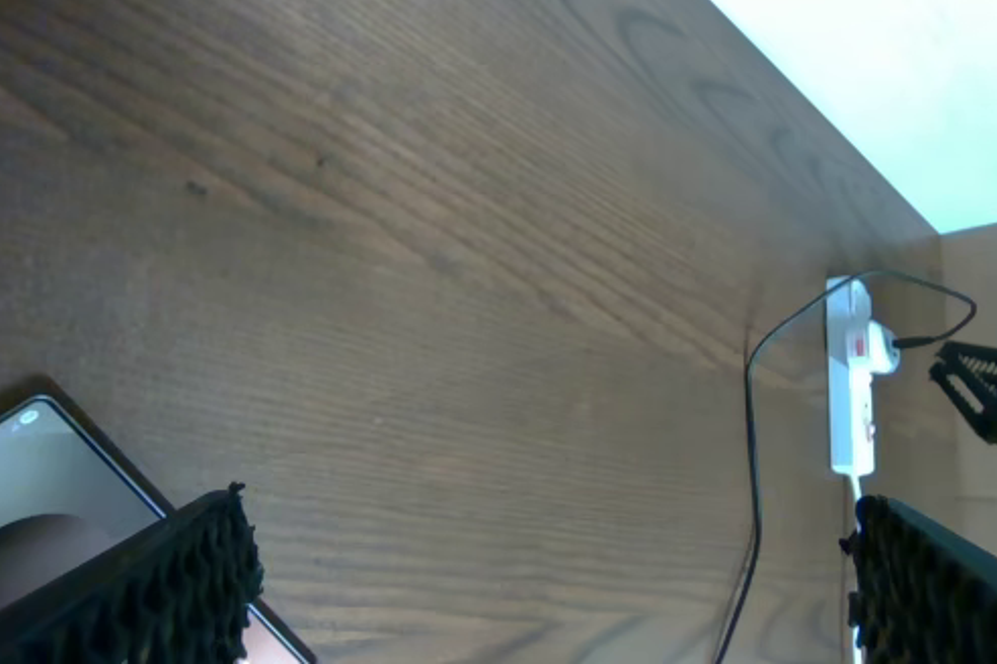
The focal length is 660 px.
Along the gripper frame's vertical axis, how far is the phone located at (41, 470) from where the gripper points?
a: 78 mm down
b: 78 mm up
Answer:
a
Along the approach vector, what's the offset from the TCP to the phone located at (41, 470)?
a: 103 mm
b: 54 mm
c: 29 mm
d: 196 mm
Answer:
a
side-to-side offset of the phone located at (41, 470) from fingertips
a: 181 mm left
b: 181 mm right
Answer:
a
